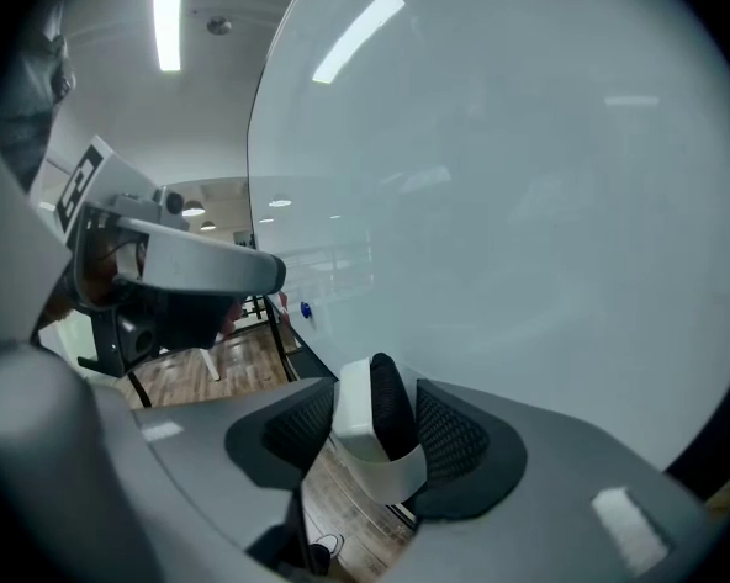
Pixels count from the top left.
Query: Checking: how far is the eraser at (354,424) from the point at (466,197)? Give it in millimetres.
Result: 123 mm
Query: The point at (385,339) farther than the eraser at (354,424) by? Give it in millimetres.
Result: 66 mm
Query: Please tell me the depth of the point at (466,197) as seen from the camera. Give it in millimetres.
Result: 73 mm
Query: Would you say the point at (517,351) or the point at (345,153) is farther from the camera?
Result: the point at (345,153)
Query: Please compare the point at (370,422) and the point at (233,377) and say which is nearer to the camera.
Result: the point at (370,422)
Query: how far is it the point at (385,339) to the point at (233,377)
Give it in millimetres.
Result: 2192 mm
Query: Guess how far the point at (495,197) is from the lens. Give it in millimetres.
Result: 63 mm
